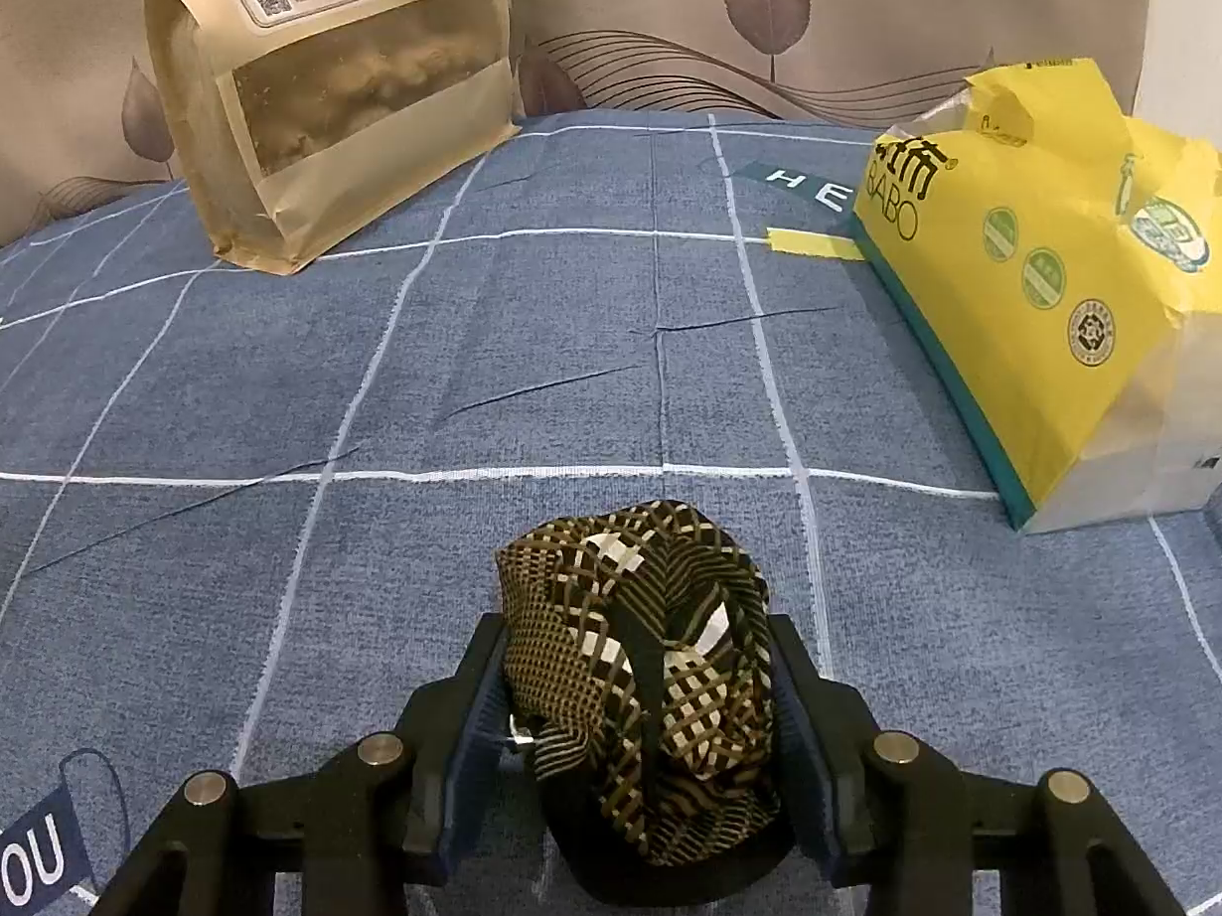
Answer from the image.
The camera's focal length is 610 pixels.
direction to move the black-and-tan patterned cloth @ (636,664) to reach the paper bag @ (1083,269), left or right: right
Vertical direction in the photo, the paper bag @ (1083,269) to the black-and-tan patterned cloth @ (636,664): down.
